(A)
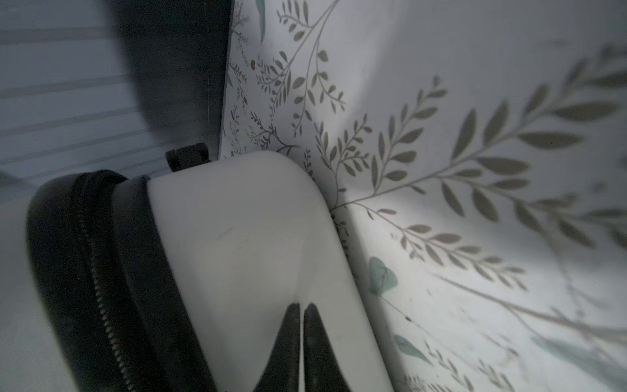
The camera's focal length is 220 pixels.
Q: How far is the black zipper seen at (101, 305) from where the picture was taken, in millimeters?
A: About 77 mm
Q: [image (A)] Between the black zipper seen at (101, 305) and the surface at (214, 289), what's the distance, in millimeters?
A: About 37 mm
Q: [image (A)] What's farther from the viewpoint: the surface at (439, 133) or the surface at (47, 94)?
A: The surface at (47, 94)
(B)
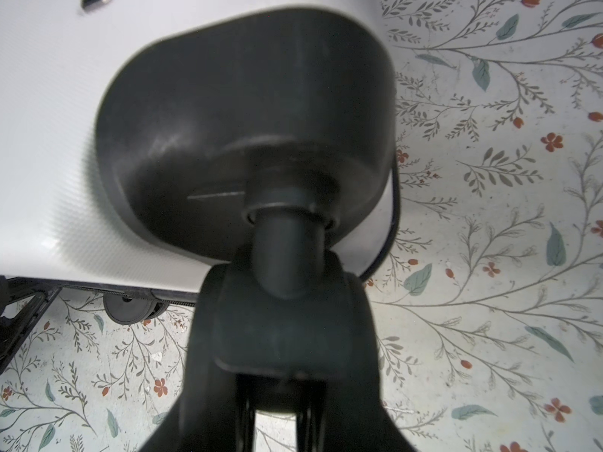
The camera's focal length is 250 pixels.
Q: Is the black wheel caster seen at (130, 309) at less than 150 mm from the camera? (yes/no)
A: No
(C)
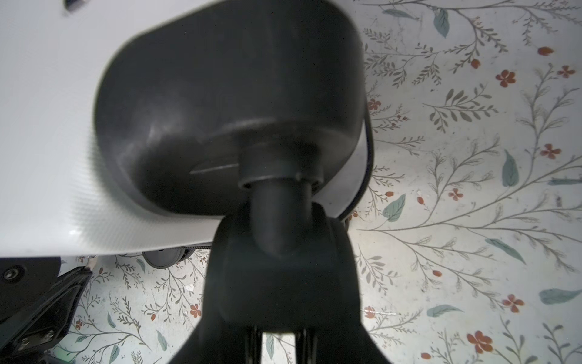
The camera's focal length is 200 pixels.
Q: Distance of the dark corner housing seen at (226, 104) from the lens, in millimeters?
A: About 49 mm
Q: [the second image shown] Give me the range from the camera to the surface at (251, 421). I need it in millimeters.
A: About 62 mm
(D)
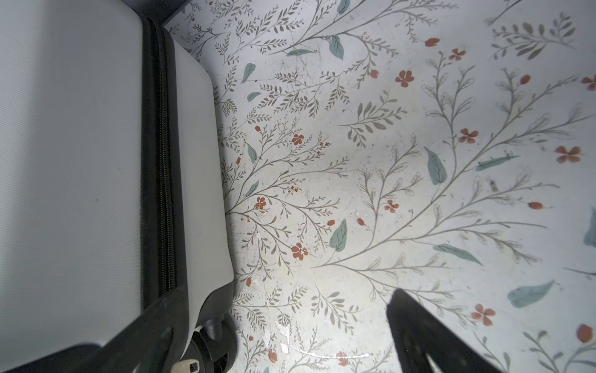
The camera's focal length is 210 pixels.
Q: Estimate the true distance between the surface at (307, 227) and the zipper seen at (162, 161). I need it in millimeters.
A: About 163 mm
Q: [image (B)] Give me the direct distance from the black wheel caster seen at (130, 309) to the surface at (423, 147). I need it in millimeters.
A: About 353 mm
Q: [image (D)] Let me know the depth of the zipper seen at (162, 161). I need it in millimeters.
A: About 200 mm
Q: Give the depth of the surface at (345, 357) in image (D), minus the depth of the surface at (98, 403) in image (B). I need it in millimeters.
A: -78 mm
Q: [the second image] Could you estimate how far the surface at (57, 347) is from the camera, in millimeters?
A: About 311 mm
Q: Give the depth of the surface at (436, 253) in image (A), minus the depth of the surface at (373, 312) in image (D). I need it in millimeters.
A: -115 mm
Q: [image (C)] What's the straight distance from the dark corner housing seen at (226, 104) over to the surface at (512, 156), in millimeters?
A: About 291 mm
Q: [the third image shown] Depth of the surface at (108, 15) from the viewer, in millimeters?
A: About 68 mm
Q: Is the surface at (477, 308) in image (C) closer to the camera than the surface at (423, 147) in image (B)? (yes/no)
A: Yes
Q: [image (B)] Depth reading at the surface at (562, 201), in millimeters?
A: About 242 mm
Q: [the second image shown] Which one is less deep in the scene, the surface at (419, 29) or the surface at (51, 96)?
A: The surface at (51, 96)
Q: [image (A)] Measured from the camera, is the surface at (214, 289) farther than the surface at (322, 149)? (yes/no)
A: No
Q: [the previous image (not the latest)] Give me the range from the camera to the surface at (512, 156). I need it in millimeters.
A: About 205 mm
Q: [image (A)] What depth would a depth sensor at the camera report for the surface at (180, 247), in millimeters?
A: About 91 mm
